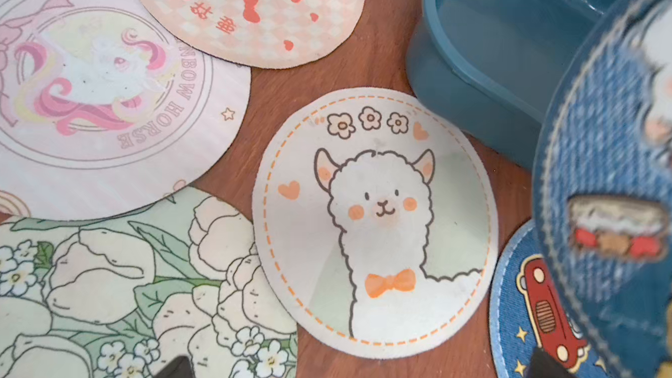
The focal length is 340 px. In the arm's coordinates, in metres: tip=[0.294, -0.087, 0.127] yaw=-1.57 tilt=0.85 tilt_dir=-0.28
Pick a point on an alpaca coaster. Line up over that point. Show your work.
Alpaca coaster: at (375, 214)
Where the gripper would land: (304, 330)
Error right in the picture ≈ 0.044 m
Error up in the picture ≈ 0.066 m
Picture right, in the arm's axes = (cos(yaw), sin(yaw)) = (cos(-1.57), sin(-1.57)) = (0.001, -1.000)
Picture up, in the arm's axes = (-sin(yaw), cos(yaw)) = (1.000, 0.001)
Move = error right · picture right + error up · picture up = 0.044 · (0.001, -1.000) + 0.066 · (1.000, 0.001) = (0.066, -0.044) m
Goal = tip + move = (0.294, -0.087) + (0.066, -0.044) = (0.360, -0.131) m
Distance to move = √(0.066² + (-0.044)²) = 0.079 m
Lined up to begin with (within 0.02 m)? 0.079 ≥ 0.02, so no
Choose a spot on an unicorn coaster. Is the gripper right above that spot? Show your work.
Unicorn coaster: at (64, 112)
Where the gripper would land: (304, 330)
Error right in the picture ≈ -0.144 m
Error up in the picture ≈ 0.111 m
Picture right, in the arm's axes = (cos(yaw), sin(yaw)) = (cos(-1.57), sin(-1.57)) = (0.001, -1.000)
Picture up, in the arm's axes = (-sin(yaw), cos(yaw)) = (1.000, 0.001)
Move = error right · picture right + error up · picture up = -0.144 · (0.001, -1.000) + 0.111 · (1.000, 0.001) = (0.111, 0.144) m
Goal = tip + move = (0.294, -0.087) + (0.111, 0.144) = (0.405, 0.057) m
Distance to move = √(0.111² + 0.144²) = 0.182 m
Lined up (within 0.02 m)? 0.182 ≥ 0.02, so no
